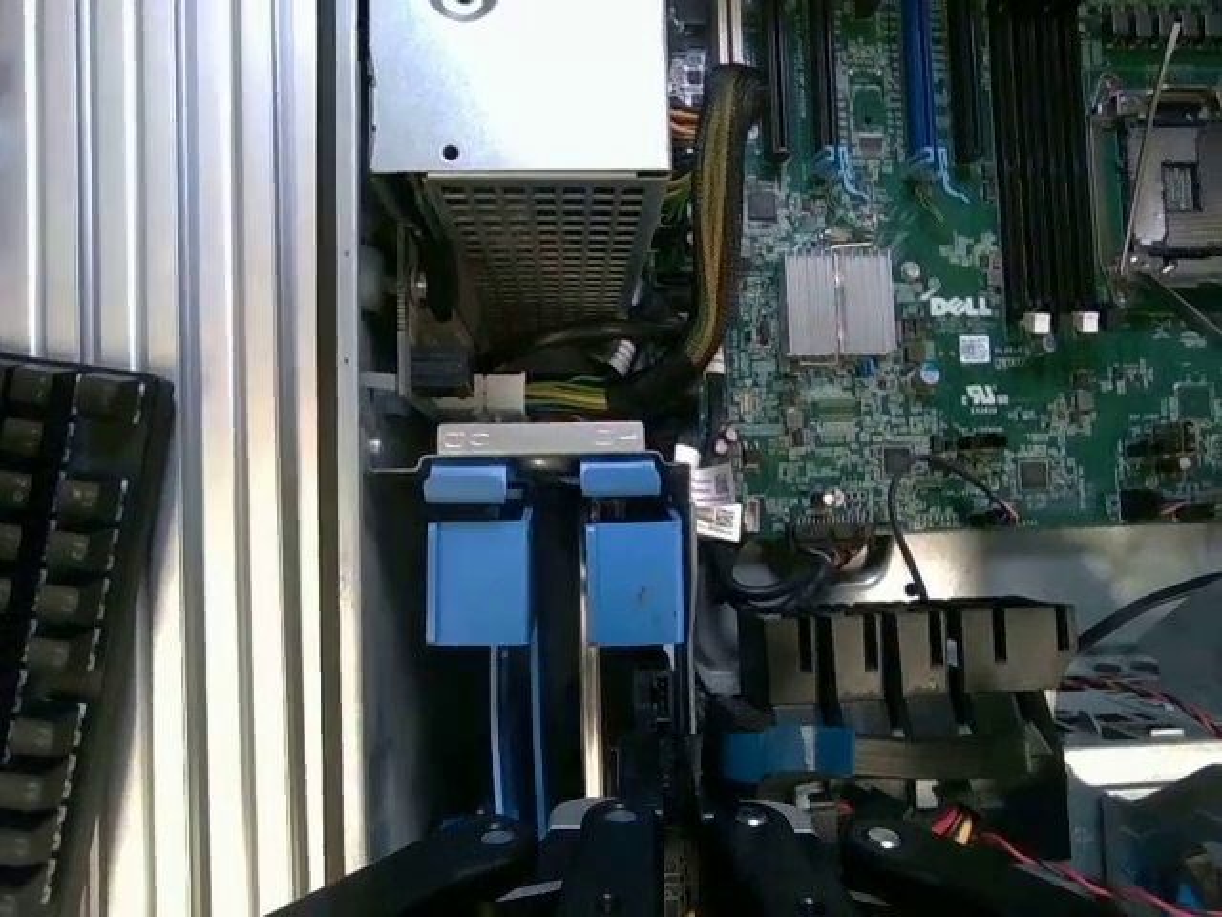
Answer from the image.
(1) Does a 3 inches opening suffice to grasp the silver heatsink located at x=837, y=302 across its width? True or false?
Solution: True.
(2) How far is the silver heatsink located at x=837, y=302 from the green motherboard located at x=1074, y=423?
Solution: About 4.4 inches apart.
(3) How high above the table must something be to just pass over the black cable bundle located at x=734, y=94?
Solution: Its top is 3.9 inches up.
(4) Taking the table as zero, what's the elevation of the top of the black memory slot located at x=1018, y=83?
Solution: Its top is 0.8 inches up.
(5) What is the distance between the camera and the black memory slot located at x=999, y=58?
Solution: I'd estimate 12.3 inches.
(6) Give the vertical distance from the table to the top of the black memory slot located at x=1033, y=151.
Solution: It reaches 0.8 inches.
